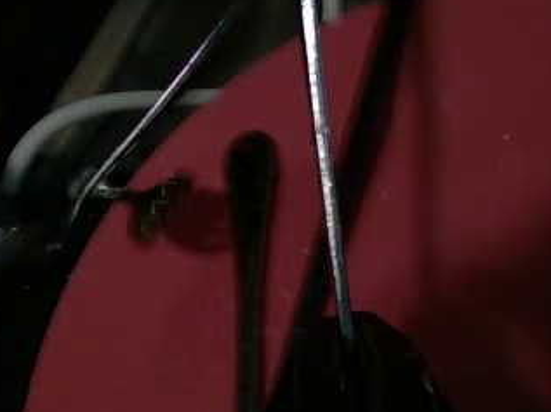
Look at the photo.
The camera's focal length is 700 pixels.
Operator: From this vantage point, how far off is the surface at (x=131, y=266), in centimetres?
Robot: 23.1 cm
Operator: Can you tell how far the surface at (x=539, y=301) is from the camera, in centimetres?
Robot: 15.6 cm
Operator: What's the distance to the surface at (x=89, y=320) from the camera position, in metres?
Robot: 0.227 m
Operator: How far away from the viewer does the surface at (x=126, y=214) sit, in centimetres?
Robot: 23.9 cm
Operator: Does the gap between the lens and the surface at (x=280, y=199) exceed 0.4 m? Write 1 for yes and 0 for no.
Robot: 0
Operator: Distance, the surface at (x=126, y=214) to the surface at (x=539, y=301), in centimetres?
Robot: 14.0 cm
